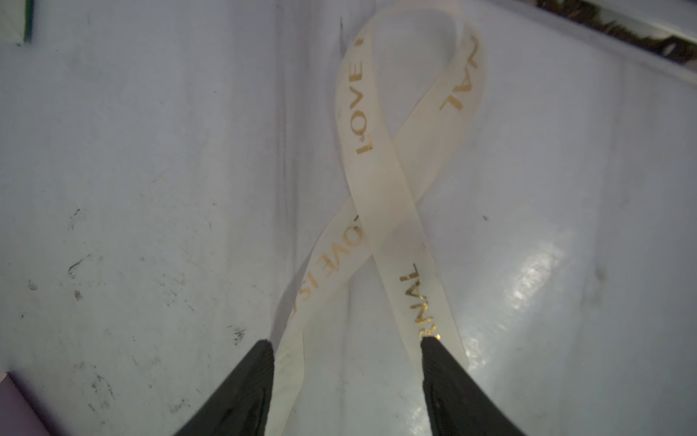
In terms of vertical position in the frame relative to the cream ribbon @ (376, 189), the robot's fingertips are further down.
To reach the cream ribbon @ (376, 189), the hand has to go right.
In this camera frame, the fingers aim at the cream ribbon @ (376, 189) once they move up.
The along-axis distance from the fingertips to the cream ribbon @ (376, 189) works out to 2 inches.
